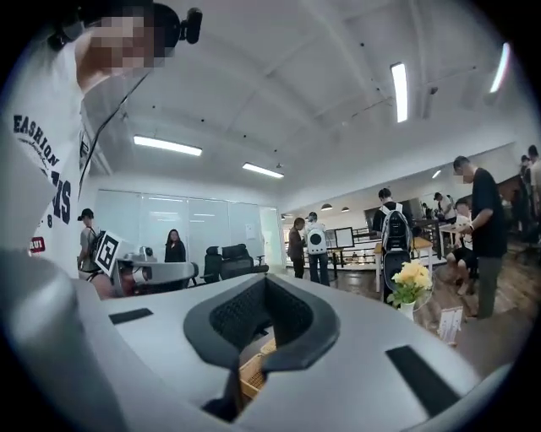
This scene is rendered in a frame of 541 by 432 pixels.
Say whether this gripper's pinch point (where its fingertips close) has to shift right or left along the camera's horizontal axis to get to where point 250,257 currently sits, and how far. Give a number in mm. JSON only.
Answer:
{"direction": "left", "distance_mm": 229}

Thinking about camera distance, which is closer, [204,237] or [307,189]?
[204,237]

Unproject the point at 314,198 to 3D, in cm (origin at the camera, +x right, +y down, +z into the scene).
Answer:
(148.9, -45.2, 386.3)

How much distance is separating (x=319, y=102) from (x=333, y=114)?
1.566ft

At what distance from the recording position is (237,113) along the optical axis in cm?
226.5

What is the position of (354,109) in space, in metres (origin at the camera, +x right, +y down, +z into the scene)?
(1.952, -2.330, 2.060)

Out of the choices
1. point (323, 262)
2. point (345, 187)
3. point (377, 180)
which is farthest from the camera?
point (345, 187)

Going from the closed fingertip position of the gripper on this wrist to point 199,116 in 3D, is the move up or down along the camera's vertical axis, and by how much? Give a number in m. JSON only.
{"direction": "up", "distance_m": 2.083}

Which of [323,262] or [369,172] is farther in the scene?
[369,172]

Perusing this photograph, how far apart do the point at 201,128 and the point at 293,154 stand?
267.7 cm

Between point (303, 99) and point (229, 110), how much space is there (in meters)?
1.540

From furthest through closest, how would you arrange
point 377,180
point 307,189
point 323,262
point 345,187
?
point 307,189 > point 345,187 > point 377,180 > point 323,262

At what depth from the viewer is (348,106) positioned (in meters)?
2.036

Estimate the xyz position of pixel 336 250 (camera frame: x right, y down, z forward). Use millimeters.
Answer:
(1620, 868, 2714)

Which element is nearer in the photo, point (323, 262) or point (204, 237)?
point (323, 262)

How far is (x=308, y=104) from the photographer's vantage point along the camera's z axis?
2143 mm

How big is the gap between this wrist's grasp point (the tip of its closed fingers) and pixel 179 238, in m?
3.026

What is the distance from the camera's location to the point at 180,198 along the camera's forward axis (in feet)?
9.210

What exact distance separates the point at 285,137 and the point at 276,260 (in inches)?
153.65

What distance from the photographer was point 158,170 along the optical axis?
8.333 feet

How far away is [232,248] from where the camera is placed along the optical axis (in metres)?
1.652

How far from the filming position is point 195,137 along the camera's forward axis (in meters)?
2.581

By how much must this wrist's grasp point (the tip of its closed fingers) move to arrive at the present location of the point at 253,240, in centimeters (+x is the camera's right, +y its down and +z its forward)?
(-43.2, 78.4, 379.3)

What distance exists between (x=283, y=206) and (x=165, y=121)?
436.1cm

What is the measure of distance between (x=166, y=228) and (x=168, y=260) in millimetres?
750

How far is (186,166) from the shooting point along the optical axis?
9.918 ft

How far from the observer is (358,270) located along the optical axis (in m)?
2.910
